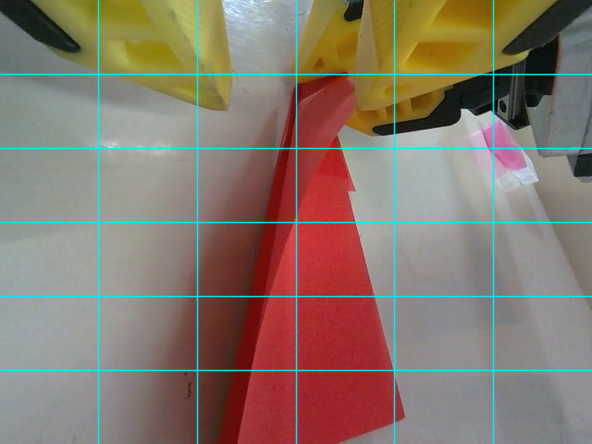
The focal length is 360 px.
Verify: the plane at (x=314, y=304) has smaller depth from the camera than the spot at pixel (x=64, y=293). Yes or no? No.
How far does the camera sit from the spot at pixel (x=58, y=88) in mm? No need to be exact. Its depth is about 94 millimeters.
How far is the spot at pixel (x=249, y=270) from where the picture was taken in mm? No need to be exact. Estimated at 118 millimeters.
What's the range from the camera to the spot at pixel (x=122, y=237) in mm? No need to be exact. The depth is 92 millimeters.
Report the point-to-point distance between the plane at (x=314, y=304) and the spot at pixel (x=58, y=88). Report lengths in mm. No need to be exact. Close to 101 millimeters.
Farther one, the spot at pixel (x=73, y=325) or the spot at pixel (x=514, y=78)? My answer is the spot at pixel (x=514, y=78).
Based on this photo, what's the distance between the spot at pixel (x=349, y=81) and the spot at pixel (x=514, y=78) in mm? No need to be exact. Straight line: 73 millimeters.
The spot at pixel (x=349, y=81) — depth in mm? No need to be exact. Its depth is about 160 millimeters.
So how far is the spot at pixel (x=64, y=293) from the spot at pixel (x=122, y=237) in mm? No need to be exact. approx 19 millimeters
